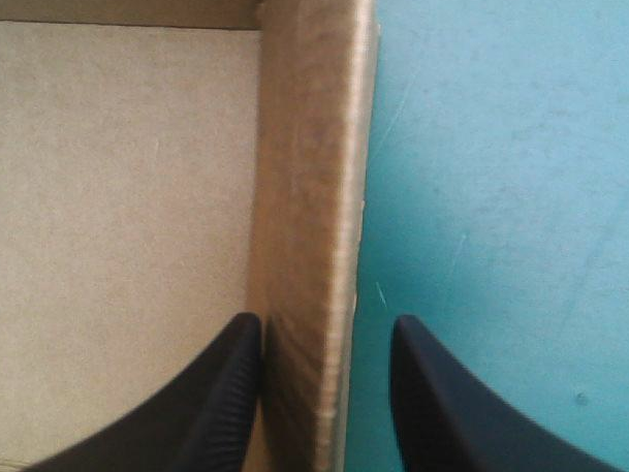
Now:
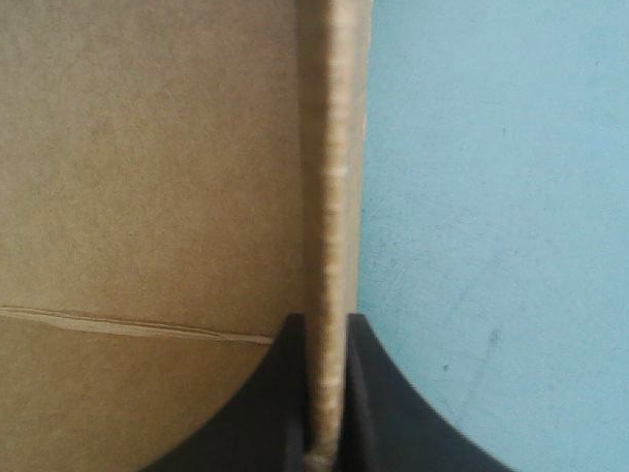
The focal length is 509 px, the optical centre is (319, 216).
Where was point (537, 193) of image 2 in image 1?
out of view
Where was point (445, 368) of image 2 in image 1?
[582, 399]
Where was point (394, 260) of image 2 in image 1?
[442, 223]
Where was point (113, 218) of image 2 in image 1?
out of view
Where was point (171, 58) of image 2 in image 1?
out of view
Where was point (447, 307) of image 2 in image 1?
[566, 288]
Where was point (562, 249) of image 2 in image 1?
out of view
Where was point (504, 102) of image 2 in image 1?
out of view
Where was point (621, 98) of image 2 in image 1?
out of view
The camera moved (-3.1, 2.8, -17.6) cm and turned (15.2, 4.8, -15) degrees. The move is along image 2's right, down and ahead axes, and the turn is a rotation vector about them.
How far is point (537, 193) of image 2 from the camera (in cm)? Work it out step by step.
Same point in image 1: out of view, so can't triangulate
Estimated depth ~ 36.0 cm
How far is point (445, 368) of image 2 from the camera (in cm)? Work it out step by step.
Same point in image 1: (582, 399)
Lens distortion: small
With the camera's turn undone = (582, 399) rotated by (-15.2, -4.8, 15) degrees = (487, 628)
Shift in y = 628 - 368 = 260 px
Pixels from centre = 628 - 216 = 412 px
Depth = (focal length * move down - pixels from centre * move ahead) / shift = (509 * 2.8 - 412 * (-17.6)) / 260 = (1425.2 - (-7251.2)) / 260 = 8676.4 / 260 = 33.4 cm
